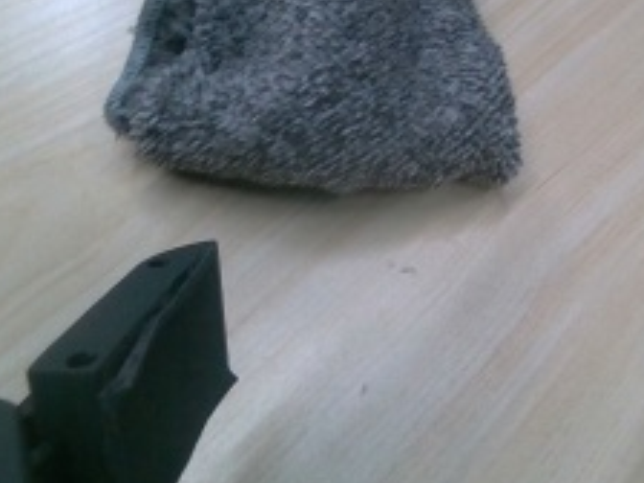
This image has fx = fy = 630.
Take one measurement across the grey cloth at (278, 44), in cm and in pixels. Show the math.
True size ≈ 9.3 cm
Opposite edges: (133, 44), (495, 44)
Size in the image = 495 - 133 = 362 px
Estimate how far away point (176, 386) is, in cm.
8.0
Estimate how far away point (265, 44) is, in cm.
14.9
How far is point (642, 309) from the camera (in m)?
0.155
